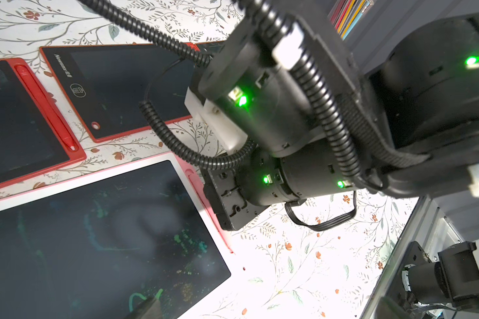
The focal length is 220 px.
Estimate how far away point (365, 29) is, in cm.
57.8
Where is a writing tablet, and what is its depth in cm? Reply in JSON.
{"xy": [15, 139], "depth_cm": 22.4}
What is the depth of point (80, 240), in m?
0.22
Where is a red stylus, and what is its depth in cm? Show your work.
Location: (39, 96)
Opposite edges: (19, 65), (75, 150)
Apparent size = sqrt((75 - 19)^2 + (150 - 65)^2) = 102 px
Actual size ≈ 11.8 cm
Distance from the camera = focal length * actual size / apparent size = 220 * 11.8 / 102 = 25.5 cm
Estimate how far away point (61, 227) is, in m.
0.21
